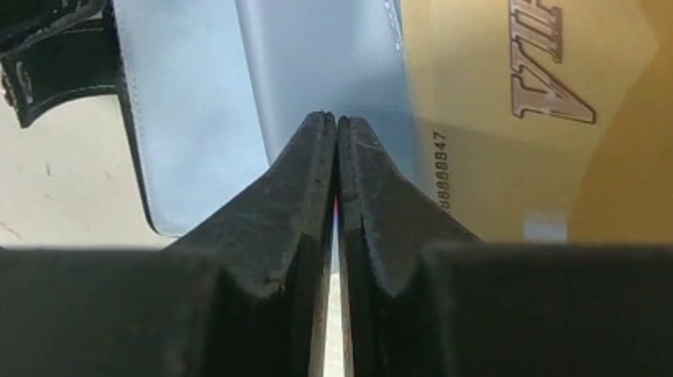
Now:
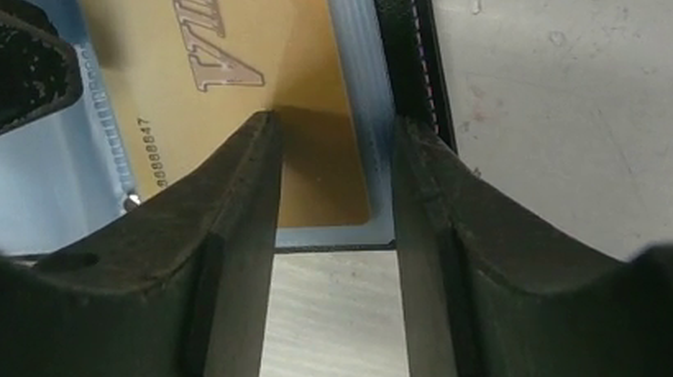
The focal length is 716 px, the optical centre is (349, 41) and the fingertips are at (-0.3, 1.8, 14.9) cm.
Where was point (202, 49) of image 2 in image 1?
[530, 72]
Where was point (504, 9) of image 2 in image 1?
out of view
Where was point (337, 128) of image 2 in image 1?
[672, 183]
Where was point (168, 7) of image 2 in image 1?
[502, 20]
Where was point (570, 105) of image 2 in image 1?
out of view
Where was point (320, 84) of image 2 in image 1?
[663, 132]
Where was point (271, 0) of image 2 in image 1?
[628, 30]
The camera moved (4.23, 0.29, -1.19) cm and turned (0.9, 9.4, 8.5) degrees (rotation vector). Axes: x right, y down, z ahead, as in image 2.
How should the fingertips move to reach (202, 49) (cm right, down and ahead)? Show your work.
In image 1: (530, 72)
Lens distortion: small
Corrected for the turn = (530, 72) rotated by (-0.9, -9.4, -8.5) degrees = (413, 64)
Shift in x = 413 - 202 = 211 px
Pixels from centre = 413 - 349 = 64 px
Depth = (focal length × move right - pixels from centre × move ahead) / shift = (716 × 4.23 - 64 × (-1.19)) / 211 = (3028.68 - (-76.16)) / 211 = 3104.84 / 211 = 14.7 cm
Right of the camera = (x - centre x) × depth / focal length = (202 - 349) × 14.7 / 716 = -3.0 cm
Down from the camera = (y - centre y) × depth / focal length = (49 - 41) × 14.7 / 716 = 0.2 cm
Offset = (right, down, depth) - fingertips = (-3.0, 0.2, 14.7) - (-0.3, 1.8, 14.9) = (-2.7, -1.6, -0.2) cm
Between the fingers? maybe
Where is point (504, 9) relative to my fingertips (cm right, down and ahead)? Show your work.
In image 1: out of view, so can't triangulate
Estimated depth ≈ 14.4 cm
Right of the camera = (x - centre x) × depth / focal length = (504 - 349) × 14.4 / 716 = 3.1 cm
Down from the camera = (y - centre y) × depth / focal length = (9 - 41) × 14.4 / 716 = -0.6 cm
Offset = (right, down, depth) - fingertips = (3.1, -0.6, 14.4) - (-0.3, 1.8, 14.9) = (3.4, -2.4, -0.5) cm
Between the fingers? no
